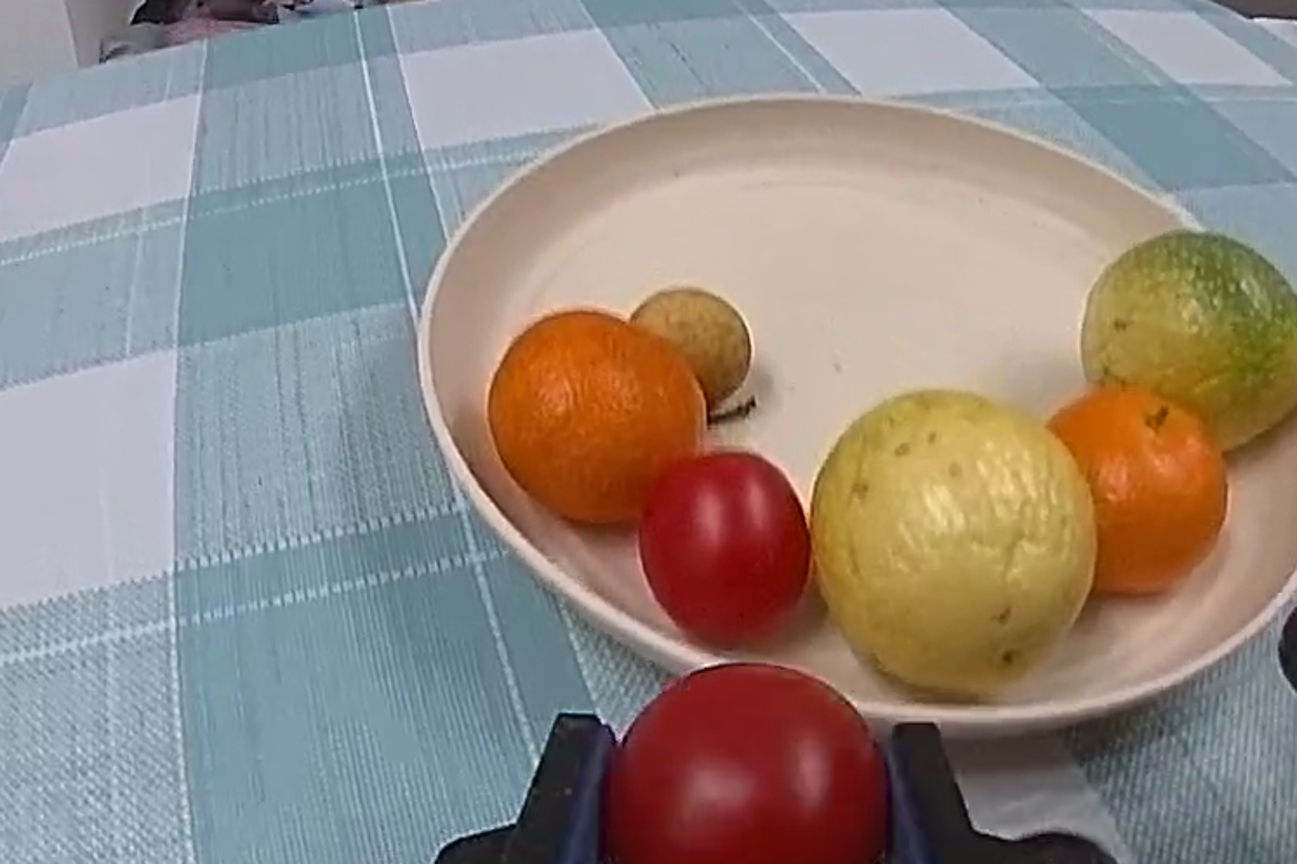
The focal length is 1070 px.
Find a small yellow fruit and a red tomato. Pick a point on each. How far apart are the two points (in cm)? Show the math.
Small yellow fruit: at (691, 320), depth ≈ 21.3 cm
Red tomato: at (750, 783), depth ≈ 10.4 cm
Offset in the image plane ≈ 6.2 cm
Depth offset = 21.3 - 10.4 = 10.9 cm
Straight-line distance = sqrt(offset in the image plane^2 + depth offset^2) = sqrt(6.2^2 + 10.9^2) = 12.5 cm
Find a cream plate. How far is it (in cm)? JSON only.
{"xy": [894, 249], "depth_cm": 27.5}
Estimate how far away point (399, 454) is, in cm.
21.8
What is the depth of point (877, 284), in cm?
26.4
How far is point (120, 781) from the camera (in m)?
0.158
